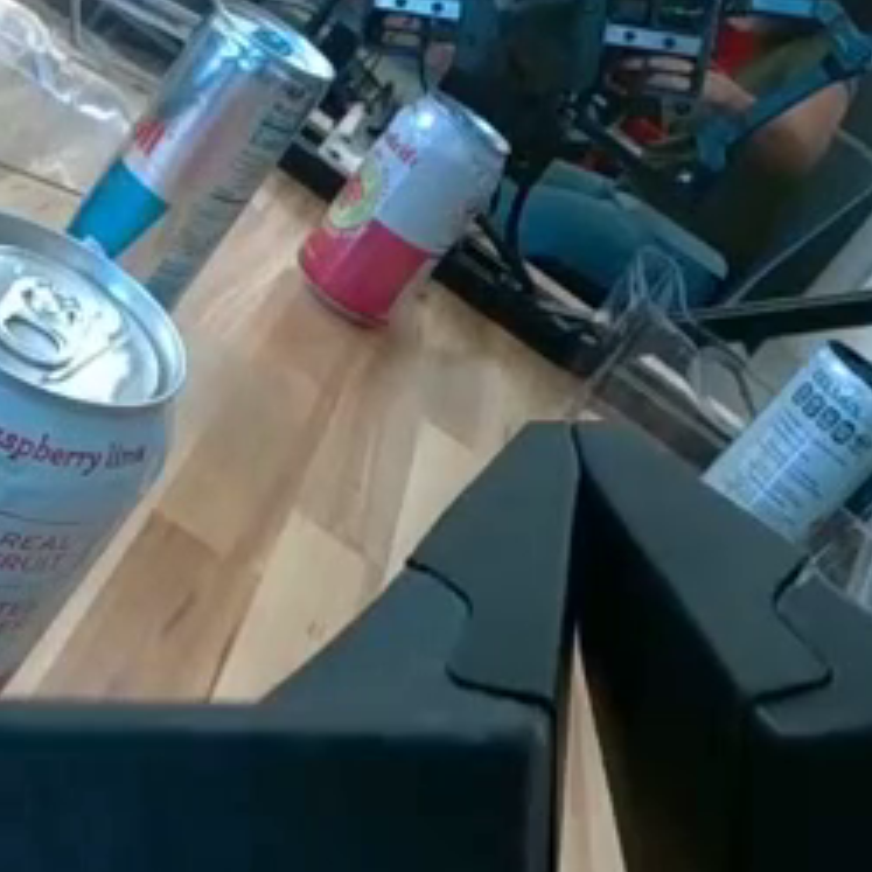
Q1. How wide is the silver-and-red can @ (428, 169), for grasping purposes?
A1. 0.063 m

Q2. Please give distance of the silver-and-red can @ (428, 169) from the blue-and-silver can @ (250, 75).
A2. 0.190 m

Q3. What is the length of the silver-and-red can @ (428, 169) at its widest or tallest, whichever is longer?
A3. 0.125 m

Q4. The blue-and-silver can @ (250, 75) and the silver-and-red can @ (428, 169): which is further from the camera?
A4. the silver-and-red can

